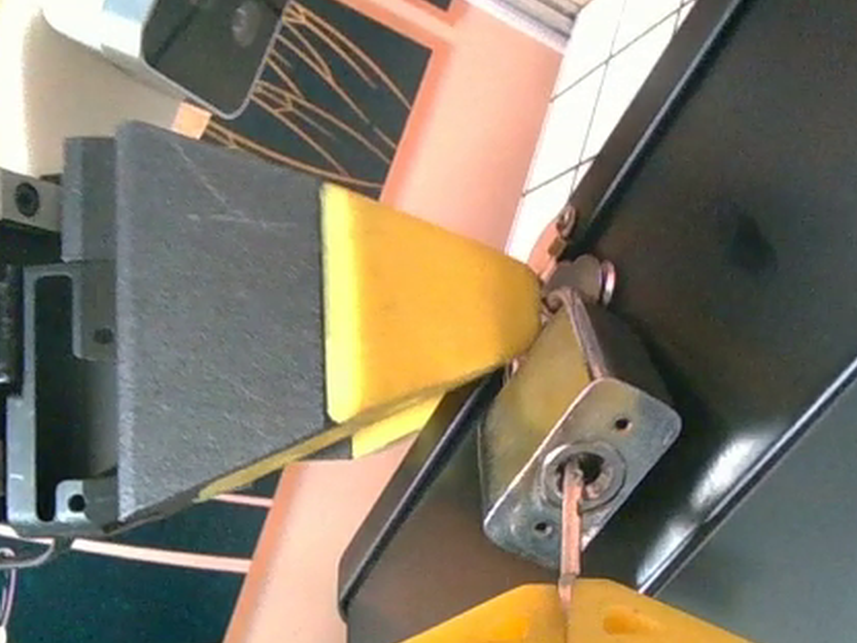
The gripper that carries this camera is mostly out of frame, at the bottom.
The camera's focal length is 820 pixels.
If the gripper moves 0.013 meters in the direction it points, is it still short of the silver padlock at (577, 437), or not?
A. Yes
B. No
A
